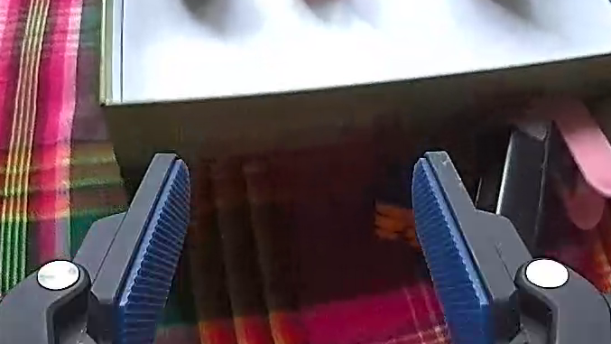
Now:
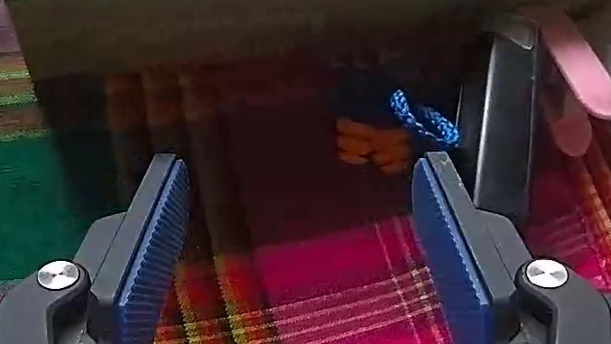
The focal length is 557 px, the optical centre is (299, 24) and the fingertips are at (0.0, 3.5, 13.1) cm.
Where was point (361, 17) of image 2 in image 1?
[401, 116]
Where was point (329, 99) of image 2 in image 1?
[370, 186]
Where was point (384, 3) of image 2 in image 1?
[420, 103]
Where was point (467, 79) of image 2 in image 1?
[487, 170]
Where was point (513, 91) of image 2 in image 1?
[526, 173]
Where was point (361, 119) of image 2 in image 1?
[396, 201]
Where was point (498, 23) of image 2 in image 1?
[518, 118]
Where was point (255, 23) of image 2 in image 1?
[311, 122]
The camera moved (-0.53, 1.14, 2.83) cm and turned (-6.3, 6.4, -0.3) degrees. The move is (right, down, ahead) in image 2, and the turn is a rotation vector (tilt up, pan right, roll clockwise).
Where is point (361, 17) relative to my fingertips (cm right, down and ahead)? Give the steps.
In image 1: (401, 116)
Lens distortion: small
Without the rotation = (401, 116) rotated by (6.3, -6.4, 0.3) degrees = (337, 53)
Disparity in y = 53 - 17 = 36 px
Pixels from centre = 53 - 24 = 29 px
Depth = (focal length · move down - pixels from centre · move ahead) / disparity = (557 · 1.14 - 29 · 2.83) / 36 = (634.98 - 82.07) / 36 = 552.91 / 36 = 15.4 cm
Right of the camera = (x - centre x) · depth / focal length = (361 - 299) · 15.4 / 557 = 1.7 cm
Down from the camera = (y - centre y) · depth / focal length = (17 - 24) · 15.4 / 557 = -0.2 cm
Offset = (right, down, depth) - fingertips = (1.7, -0.2, 15.4) - (0.0, 3.5, 13.1) = (1.7, -3.7, 2.3) cm
Between the fingers? no
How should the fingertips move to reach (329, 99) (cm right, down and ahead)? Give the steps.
In image 1: (370, 186)
Lens distortion: too large to triangulate
Depth ≈ 15.5 cm
Right of the camera = (x - centre x) · depth / focal length = (329 - 299) · 15.5 / 557 = 0.8 cm
Down from the camera = (y - centre y) · depth / focal length = (99 - 24) · 15.5 / 557 = 2.1 cm
Offset = (right, down, depth) - fingertips = (0.8, 2.1, 15.5) - (0.0, 3.5, 13.1) = (0.8, -1.4, 2.4) cm
Between the fingers? no
